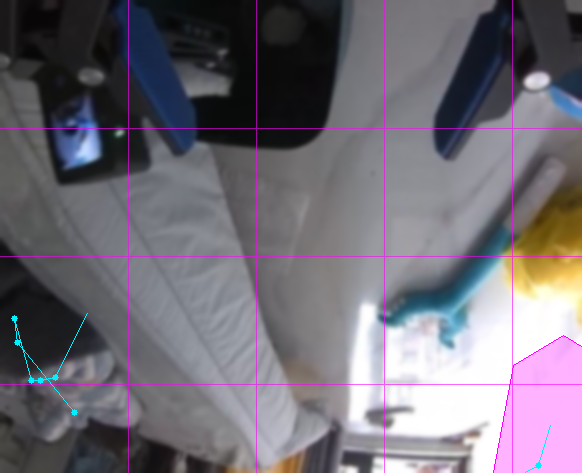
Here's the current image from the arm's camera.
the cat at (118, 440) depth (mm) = 794
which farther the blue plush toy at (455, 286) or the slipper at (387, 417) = slipper
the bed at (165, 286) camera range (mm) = 475
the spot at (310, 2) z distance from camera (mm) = 484
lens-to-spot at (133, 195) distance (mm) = 392
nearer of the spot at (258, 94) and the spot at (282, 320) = spot at (258, 94)
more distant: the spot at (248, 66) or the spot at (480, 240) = spot at (480, 240)
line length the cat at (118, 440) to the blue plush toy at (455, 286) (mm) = 980
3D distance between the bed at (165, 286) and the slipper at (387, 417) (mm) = 1421
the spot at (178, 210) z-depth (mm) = 470
